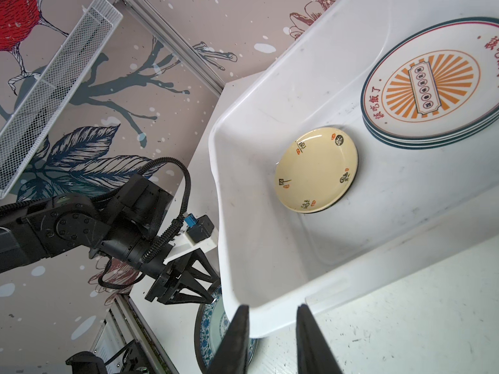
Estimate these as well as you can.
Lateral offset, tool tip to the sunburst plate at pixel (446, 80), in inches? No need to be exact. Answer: right: 9 inches
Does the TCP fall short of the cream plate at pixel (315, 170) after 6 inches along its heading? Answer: yes
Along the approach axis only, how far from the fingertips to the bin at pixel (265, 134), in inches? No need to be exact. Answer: 14 inches
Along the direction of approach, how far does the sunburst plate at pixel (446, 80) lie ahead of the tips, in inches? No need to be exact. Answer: 10 inches
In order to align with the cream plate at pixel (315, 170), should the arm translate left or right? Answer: right
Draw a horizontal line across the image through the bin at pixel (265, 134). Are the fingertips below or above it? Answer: below
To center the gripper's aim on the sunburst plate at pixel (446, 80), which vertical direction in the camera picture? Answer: up
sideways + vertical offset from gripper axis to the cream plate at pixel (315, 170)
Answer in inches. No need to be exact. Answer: right: 3 inches / down: 2 inches
